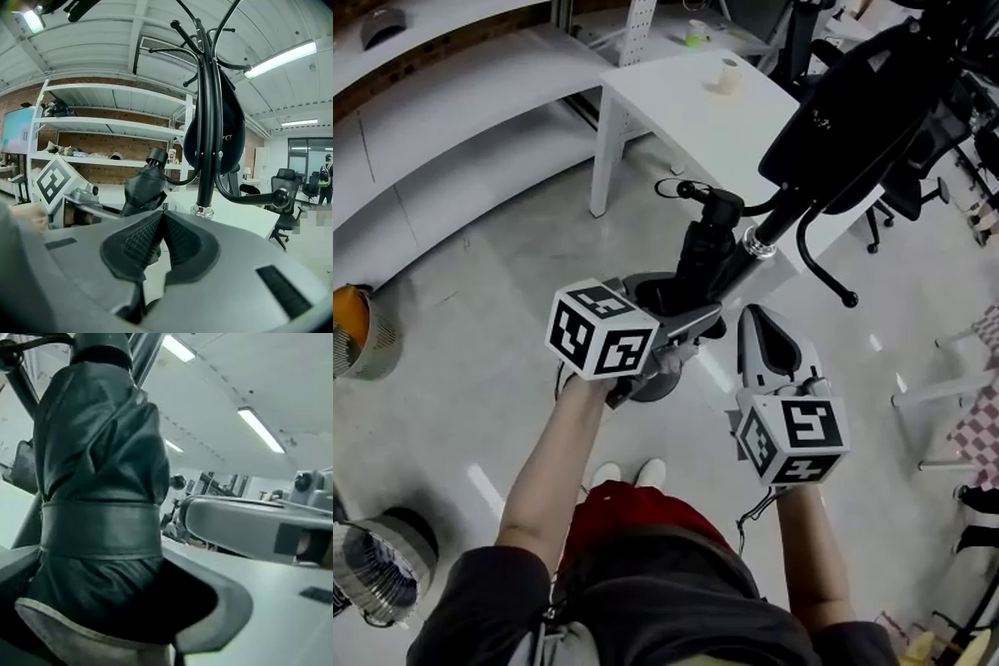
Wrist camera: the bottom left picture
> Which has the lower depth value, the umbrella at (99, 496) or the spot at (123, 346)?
the umbrella at (99, 496)
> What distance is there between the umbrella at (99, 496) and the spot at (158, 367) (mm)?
3044 millimetres
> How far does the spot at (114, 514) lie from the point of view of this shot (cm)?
8.0 centimetres
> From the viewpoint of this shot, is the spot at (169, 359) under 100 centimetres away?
no
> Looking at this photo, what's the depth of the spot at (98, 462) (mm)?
78 millimetres
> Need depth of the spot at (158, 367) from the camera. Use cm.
244.9 centimetres
